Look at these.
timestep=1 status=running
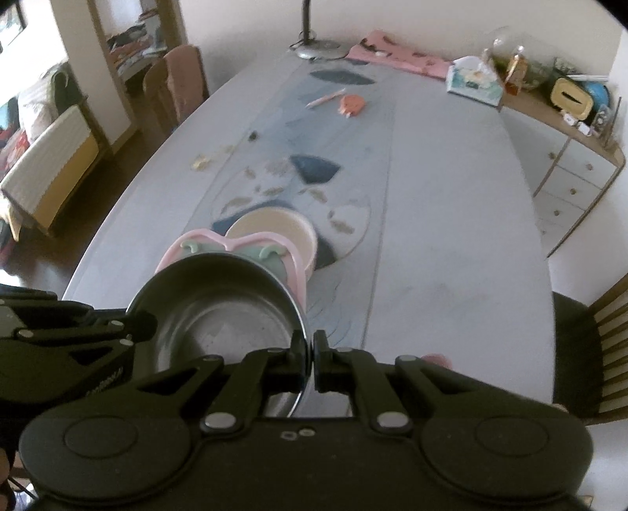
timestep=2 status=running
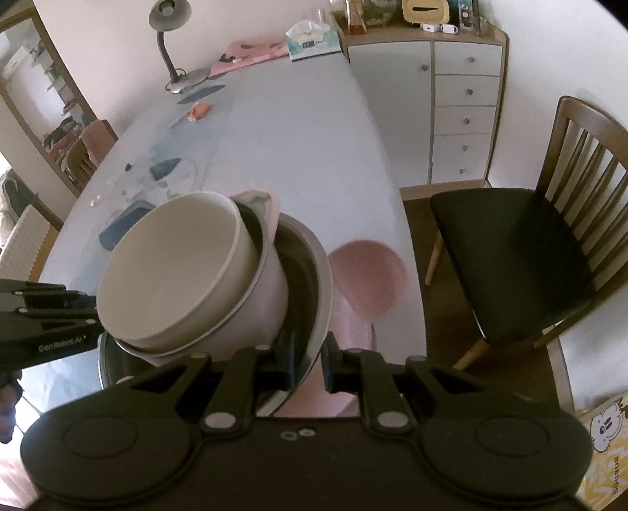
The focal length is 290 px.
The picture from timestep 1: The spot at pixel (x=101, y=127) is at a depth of 1487 millimeters.
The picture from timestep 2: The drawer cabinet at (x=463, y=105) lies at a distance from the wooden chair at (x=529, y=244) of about 633 millimeters.
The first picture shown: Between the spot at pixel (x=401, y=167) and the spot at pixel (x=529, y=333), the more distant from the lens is the spot at pixel (x=401, y=167).
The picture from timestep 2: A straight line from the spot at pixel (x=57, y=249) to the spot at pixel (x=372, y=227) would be 720 millimeters long.
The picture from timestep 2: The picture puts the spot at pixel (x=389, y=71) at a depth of 802 millimeters.
